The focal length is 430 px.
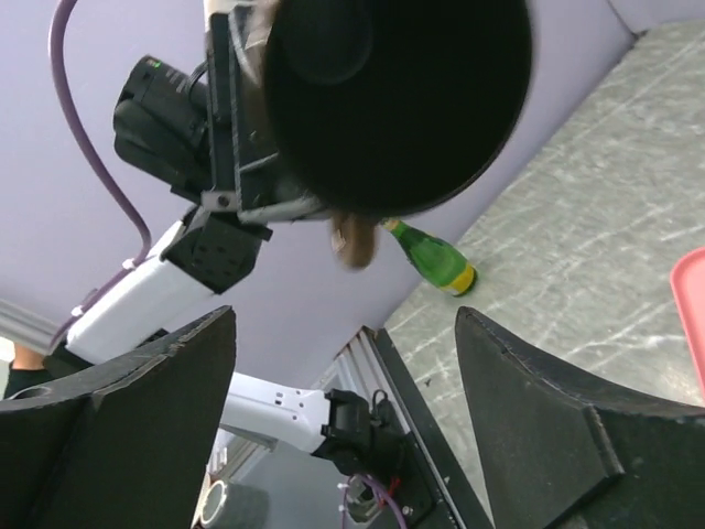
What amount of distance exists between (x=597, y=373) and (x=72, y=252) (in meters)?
0.78

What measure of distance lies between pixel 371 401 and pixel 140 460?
2.218 feet

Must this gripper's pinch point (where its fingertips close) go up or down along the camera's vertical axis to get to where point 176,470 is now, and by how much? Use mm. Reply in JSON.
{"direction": "down", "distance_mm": 30}

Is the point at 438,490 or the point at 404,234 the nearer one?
the point at 438,490

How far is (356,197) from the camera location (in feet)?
0.37

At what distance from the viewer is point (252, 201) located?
0.20m

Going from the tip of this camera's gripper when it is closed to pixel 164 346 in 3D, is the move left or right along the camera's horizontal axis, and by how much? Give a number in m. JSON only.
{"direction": "left", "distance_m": 0.042}

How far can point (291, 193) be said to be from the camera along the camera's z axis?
0.18 meters

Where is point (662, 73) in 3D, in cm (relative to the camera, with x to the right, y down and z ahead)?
(45.7, -28.6, 64.8)

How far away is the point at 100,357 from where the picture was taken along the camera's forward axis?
0.42 metres

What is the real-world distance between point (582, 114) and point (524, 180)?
145 millimetres

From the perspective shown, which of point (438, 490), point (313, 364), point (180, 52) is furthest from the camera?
point (313, 364)

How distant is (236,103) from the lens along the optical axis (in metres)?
0.20

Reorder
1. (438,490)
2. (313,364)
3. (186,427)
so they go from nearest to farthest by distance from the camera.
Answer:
(186,427), (438,490), (313,364)

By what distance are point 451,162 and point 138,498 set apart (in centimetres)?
10.5

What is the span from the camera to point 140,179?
678mm

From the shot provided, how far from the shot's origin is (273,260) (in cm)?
77.0

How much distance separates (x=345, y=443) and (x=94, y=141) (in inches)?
22.39

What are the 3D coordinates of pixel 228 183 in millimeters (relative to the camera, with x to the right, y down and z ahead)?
(-68, -41, 224)

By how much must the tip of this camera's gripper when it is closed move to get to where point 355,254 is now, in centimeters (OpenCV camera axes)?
(0.4, -2.1, -1.8)

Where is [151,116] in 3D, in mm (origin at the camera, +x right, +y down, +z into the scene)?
(-132, -92, 270)

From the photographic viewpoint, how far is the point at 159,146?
0.913 feet

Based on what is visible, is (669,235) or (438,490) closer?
(669,235)

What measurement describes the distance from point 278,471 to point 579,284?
2.099 feet

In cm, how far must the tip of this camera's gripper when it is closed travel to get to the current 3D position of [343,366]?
72.8

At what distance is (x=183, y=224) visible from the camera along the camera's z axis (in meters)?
0.35

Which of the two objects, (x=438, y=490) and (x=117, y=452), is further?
(x=438, y=490)
